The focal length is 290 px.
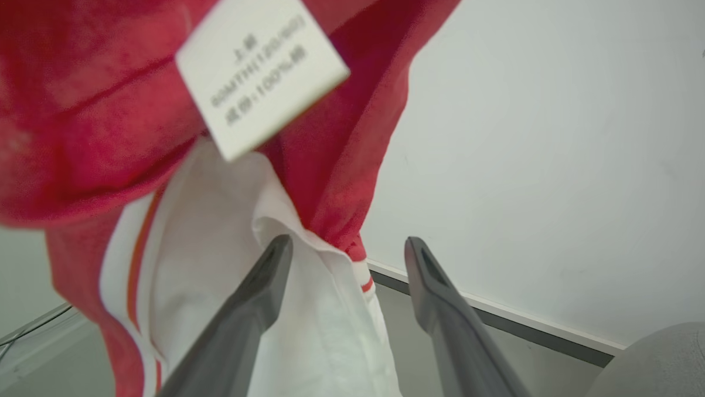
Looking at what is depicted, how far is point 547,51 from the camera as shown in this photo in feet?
1.506

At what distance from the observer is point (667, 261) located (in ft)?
1.510

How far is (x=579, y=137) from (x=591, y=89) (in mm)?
73

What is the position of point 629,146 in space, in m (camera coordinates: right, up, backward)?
(0.433, 0.082, -0.443)

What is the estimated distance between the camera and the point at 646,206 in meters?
0.454

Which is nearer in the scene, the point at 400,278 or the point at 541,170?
the point at 541,170

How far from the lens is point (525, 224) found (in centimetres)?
56.6

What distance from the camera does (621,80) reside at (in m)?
0.422

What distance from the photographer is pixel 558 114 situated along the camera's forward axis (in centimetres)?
47.9

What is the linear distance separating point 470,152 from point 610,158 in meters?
0.221

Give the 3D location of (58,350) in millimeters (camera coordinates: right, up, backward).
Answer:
(-654, -335, -569)

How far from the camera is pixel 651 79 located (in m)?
0.404

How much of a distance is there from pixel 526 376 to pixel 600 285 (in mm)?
231

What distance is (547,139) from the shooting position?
1.636 feet

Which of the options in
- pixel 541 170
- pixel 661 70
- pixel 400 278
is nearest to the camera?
pixel 661 70

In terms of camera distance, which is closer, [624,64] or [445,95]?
[624,64]

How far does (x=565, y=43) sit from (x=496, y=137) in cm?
16.6

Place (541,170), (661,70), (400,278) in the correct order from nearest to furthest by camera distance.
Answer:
(661,70)
(541,170)
(400,278)

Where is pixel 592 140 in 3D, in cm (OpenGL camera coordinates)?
(38.8, 9.5, -46.6)

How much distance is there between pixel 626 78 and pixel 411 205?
0.420 metres

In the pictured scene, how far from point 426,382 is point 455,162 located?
1.475 feet

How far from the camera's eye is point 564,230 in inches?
20.97

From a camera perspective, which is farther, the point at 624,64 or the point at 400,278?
the point at 400,278
